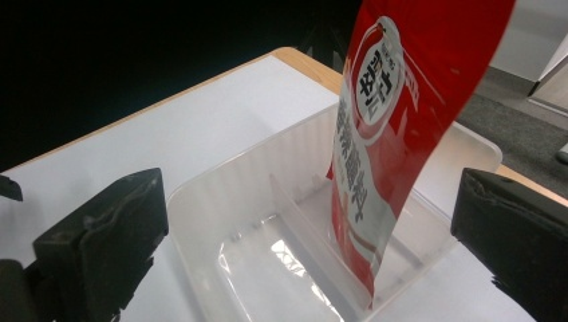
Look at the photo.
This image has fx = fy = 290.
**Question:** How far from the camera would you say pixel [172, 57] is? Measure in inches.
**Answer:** 30.4 in

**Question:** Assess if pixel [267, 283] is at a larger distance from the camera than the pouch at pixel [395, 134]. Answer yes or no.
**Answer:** yes

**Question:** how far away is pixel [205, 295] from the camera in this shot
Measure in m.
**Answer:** 0.256 m

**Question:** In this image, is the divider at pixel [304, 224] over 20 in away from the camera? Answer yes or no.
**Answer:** no

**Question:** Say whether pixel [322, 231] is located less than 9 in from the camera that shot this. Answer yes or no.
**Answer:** no

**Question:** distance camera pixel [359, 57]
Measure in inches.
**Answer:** 7.5 in

